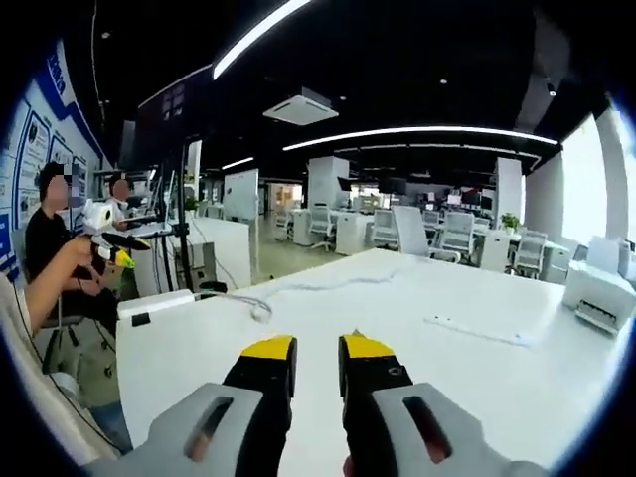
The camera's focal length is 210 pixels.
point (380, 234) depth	3.44 meters.
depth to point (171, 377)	0.21 meters.
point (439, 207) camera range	4.46 meters.
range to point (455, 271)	0.74 meters.
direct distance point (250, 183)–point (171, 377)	2.32 meters.
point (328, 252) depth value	3.88 meters.
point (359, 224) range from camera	3.61 meters.
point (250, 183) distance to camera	2.28 meters.
